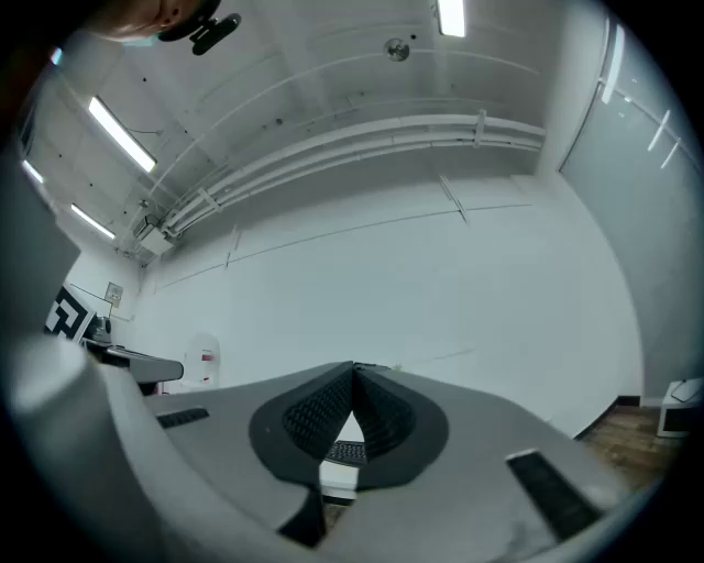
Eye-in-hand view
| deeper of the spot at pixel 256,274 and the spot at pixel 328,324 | the spot at pixel 256,274 |
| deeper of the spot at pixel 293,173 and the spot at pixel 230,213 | the spot at pixel 230,213 |
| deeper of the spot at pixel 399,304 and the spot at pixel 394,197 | the spot at pixel 394,197 |
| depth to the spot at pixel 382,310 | 3.7 ft |
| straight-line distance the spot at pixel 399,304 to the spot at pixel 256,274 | 4.6 ft |
